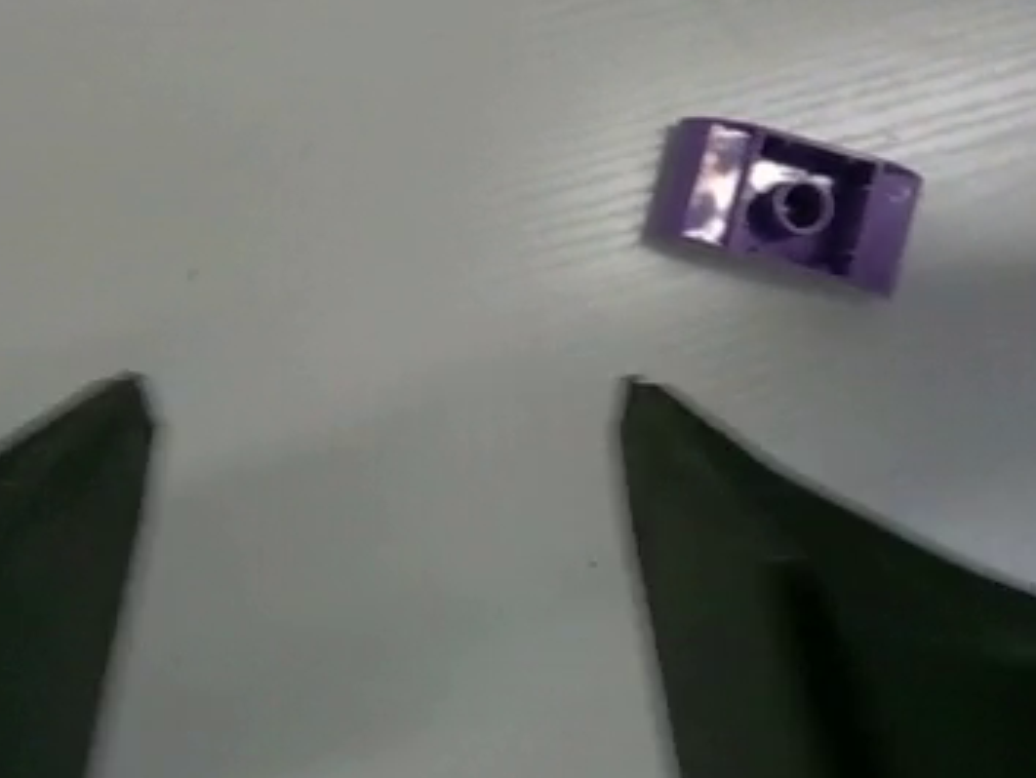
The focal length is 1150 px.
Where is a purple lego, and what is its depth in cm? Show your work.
Position in the image: (744, 188)
Edge pixels: (662, 174), (910, 233)
Apparent size = √((910 − 662)² + (233 − 174)²) = 255 px
Real size ≈ 6.2 cm
Depth = focal length × real size / apparent size = 1150 × 6.2 / 255 = 28.0 cm
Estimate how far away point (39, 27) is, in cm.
29.9
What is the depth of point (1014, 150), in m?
0.297
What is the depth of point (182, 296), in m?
0.296
